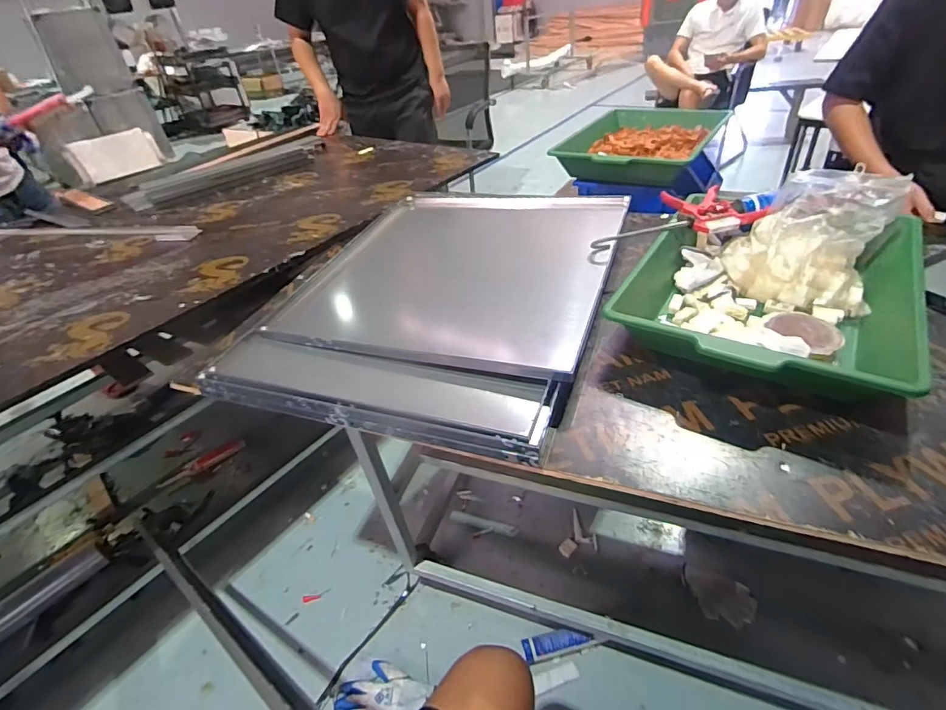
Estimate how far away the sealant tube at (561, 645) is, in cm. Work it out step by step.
Edge pixels: (523, 657), (593, 637)
Physical size ~ 16.1 cm
Apparent size = sqrt((593 - 523)**2 + (657 - 637)**2) = 73 px
Focal length ~ 470 px
Distance = focal length * physical size / apparent size = 470 * 16.1 / 73 = 103.7 cm
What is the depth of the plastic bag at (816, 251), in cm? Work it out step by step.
Edge pixels: (727, 276), (910, 179)
Physical size ~ 34.7 cm
Apparent size = sqrt((910 - 727)**2 + (276 - 179)**2) = 207 px
Distance = focal length * physical size / apparent size = 470 * 34.7 / 207 = 78.8 cm
